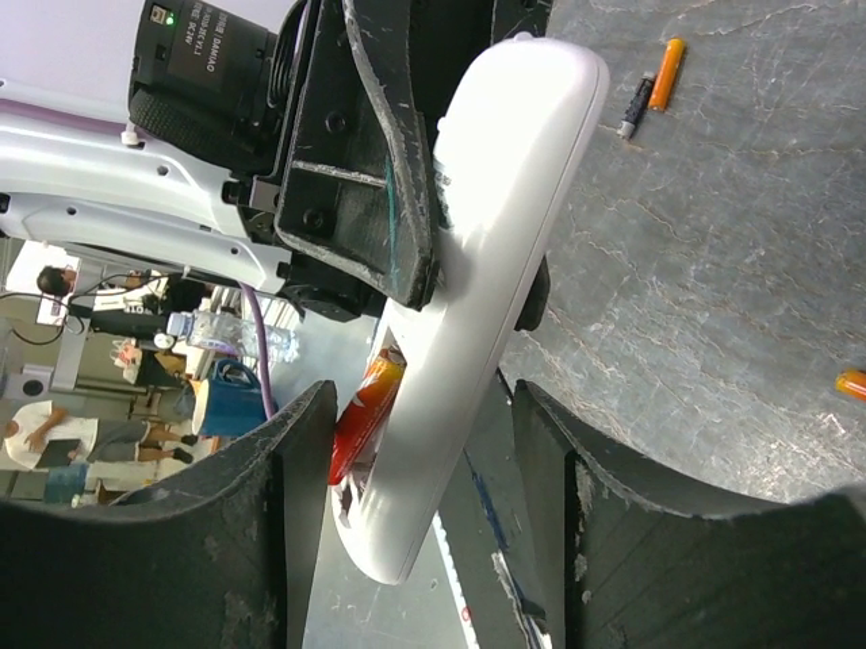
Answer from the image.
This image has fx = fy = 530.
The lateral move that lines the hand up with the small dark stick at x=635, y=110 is 140 millimeters to the right.
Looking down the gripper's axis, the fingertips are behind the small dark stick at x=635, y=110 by 245 millimeters.
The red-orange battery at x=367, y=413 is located 17 millimeters from the end effector's fingertips.
